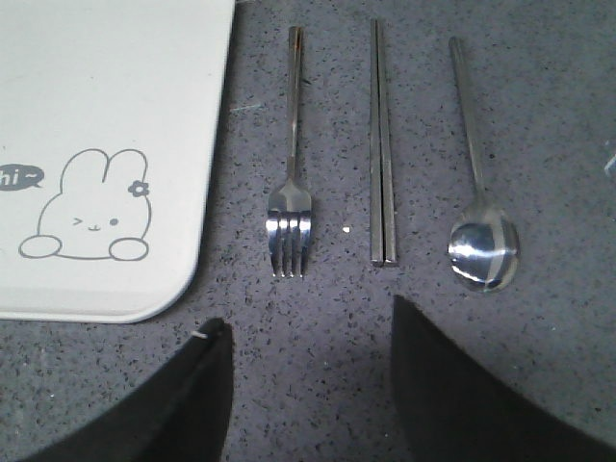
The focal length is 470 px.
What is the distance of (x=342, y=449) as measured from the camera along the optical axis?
0.695 ft

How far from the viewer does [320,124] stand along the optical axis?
29.5cm

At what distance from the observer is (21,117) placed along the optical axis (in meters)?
0.29

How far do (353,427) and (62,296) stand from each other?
0.16 meters

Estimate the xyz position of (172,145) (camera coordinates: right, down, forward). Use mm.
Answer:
(-79, -44, 284)

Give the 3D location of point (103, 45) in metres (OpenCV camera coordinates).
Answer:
(-0.135, -0.117, 0.320)

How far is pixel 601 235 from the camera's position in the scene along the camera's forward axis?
26.2 centimetres

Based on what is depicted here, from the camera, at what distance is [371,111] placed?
0.977 feet

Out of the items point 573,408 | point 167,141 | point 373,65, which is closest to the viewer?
point 573,408

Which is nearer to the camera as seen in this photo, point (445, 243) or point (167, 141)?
point (445, 243)

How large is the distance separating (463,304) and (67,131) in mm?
247

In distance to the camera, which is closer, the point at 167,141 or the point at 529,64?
the point at 167,141

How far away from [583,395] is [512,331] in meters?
0.04

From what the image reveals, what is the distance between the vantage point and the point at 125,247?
0.25 metres

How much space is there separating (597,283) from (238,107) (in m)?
0.23

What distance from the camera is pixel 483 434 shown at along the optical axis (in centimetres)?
6.7

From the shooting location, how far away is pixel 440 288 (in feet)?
0.81

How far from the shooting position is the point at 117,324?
0.774ft

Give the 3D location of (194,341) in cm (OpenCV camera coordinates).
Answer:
(-2.3, 2.5, 9.8)

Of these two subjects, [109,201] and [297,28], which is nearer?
[109,201]

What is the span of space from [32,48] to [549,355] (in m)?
0.36

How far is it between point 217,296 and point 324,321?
0.185 feet

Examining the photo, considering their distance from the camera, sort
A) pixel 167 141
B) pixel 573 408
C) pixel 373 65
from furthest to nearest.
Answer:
pixel 373 65, pixel 167 141, pixel 573 408
